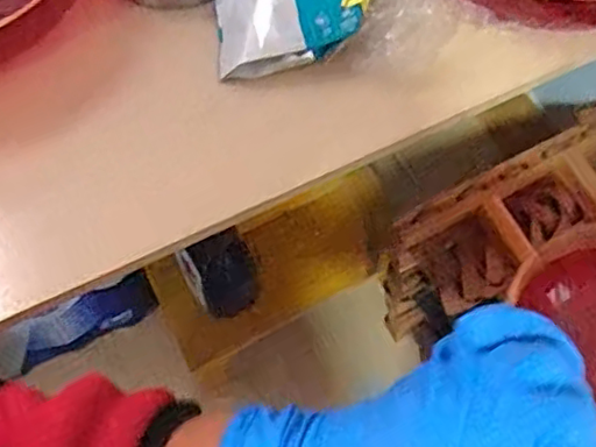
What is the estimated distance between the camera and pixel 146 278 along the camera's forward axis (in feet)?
2.690

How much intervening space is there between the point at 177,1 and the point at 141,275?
42.9 centimetres

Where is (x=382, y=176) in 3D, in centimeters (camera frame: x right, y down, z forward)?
(10.5, -5.9, 88.8)

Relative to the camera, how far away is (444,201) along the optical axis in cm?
69.6

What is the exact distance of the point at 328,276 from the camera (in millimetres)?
834

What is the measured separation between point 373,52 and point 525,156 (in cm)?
35.0

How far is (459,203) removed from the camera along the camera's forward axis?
2.295 ft

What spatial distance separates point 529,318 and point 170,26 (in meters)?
0.296

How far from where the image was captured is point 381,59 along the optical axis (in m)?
0.410

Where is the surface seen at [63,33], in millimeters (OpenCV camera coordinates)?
(-143, -117, 448)

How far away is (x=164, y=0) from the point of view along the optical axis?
0.457m

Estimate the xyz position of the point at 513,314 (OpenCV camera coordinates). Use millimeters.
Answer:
(87, 37, 289)

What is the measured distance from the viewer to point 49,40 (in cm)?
44.8

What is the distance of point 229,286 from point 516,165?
1.037 ft

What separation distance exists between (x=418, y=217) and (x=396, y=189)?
210 millimetres

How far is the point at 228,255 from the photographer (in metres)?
0.728

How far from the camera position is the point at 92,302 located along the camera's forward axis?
828 mm

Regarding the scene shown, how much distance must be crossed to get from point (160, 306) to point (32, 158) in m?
0.389
